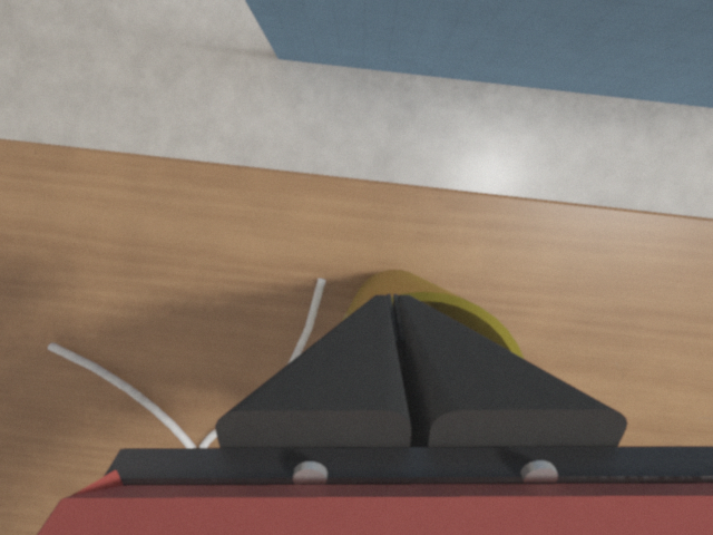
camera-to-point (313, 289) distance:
0.240 metres.
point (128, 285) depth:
0.241 metres.
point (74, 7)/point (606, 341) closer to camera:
Point (606, 341).
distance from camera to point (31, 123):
1.062 metres.
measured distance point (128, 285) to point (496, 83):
1.060 metres.
